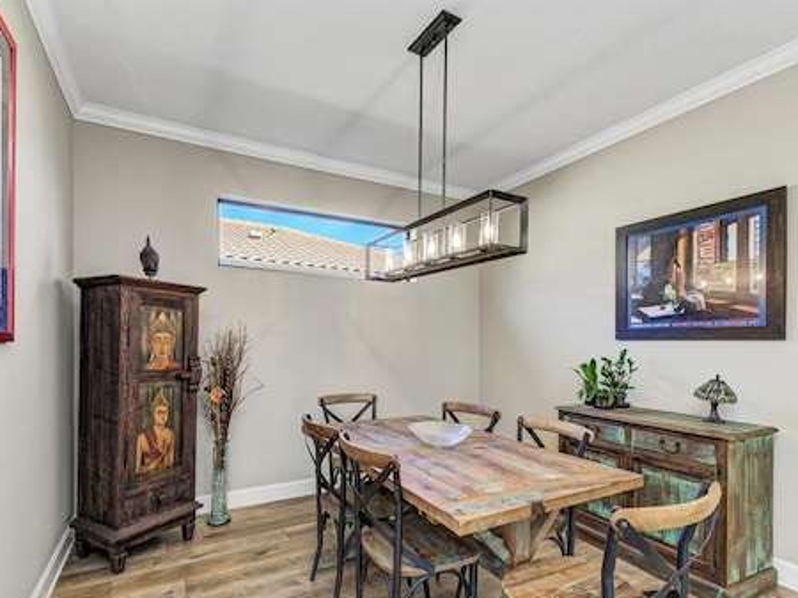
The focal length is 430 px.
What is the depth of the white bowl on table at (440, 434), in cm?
238.8
